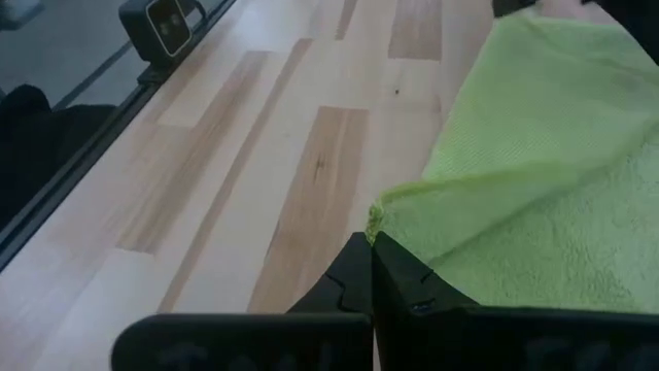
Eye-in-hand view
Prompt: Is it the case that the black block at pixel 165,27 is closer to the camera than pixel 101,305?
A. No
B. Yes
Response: A. No

